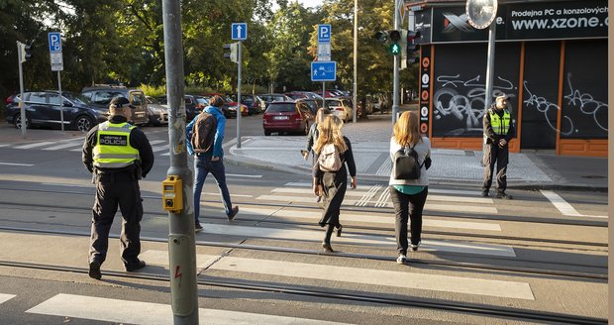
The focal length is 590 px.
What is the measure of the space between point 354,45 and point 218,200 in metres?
25.6

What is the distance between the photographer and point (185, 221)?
3.98 metres

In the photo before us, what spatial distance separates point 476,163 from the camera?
14734 millimetres

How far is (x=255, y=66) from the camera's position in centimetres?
4869

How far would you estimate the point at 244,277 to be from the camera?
18.8ft

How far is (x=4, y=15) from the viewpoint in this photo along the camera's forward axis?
2602 cm

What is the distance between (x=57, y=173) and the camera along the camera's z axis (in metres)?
12.4

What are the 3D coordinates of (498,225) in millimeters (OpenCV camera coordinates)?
(2665, 874, 8188)

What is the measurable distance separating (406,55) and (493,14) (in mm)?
2415

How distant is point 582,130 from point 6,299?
15821 mm

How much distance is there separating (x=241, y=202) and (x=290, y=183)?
2.33m

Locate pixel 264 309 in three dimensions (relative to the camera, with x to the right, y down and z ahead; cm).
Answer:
(-35, 123, 491)

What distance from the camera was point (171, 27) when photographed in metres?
3.82

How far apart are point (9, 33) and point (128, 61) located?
11433 mm

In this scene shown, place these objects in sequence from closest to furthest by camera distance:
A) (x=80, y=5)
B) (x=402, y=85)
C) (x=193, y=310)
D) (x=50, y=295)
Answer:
(x=193, y=310), (x=50, y=295), (x=80, y=5), (x=402, y=85)

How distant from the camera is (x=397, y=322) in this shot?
15.3ft

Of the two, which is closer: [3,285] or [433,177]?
[3,285]

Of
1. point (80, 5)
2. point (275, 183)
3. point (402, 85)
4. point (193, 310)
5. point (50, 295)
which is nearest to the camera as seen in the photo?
point (193, 310)

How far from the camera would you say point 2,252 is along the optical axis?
652 centimetres

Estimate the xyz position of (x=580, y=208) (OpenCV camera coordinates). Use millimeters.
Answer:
(4505, 758, 9688)

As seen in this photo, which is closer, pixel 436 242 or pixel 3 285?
pixel 3 285

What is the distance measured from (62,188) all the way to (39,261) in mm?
4651

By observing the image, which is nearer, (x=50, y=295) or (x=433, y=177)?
(x=50, y=295)
